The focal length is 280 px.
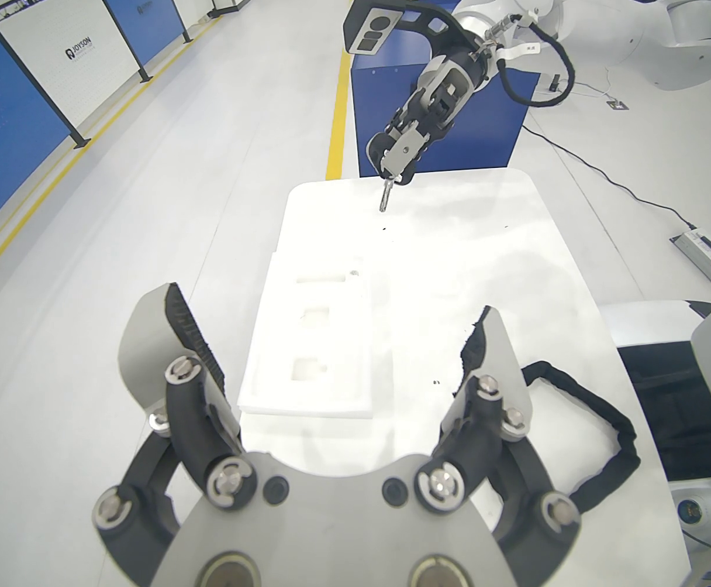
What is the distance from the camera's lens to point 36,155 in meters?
2.036

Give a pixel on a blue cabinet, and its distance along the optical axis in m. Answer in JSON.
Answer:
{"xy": [485, 129], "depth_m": 0.676}

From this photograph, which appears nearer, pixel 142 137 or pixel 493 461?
pixel 493 461

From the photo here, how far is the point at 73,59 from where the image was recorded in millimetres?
2194

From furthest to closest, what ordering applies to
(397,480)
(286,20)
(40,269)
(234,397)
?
(286,20)
(40,269)
(234,397)
(397,480)

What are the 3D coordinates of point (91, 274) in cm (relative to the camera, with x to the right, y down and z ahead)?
(-150.1, -10.7, 144.2)

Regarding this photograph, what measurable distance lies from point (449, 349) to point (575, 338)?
0.203 meters

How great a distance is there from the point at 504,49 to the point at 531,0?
0.109m

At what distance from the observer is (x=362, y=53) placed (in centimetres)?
27.8

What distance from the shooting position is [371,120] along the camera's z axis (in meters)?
0.691

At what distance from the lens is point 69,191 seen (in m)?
1.965

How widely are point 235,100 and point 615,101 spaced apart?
304.9 centimetres

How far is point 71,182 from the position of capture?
6.643 feet

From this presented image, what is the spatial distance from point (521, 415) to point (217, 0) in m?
6.785

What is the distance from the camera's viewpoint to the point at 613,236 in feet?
4.340

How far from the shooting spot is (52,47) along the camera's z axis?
77.82 inches

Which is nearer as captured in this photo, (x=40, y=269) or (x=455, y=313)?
(x=455, y=313)

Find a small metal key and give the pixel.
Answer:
(385, 195)

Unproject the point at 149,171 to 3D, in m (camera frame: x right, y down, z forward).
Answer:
(-1.546, -0.916, 1.951)
